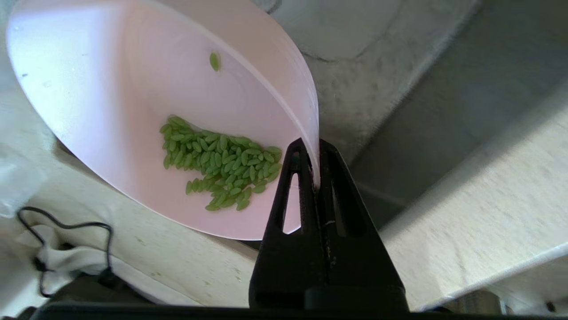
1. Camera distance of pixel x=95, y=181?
About 38.5 centimetres from the camera.
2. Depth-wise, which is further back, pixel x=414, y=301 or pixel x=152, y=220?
Pixel x=152, y=220, I'd say.
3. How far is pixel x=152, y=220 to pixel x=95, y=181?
Approximately 9.3 centimetres.
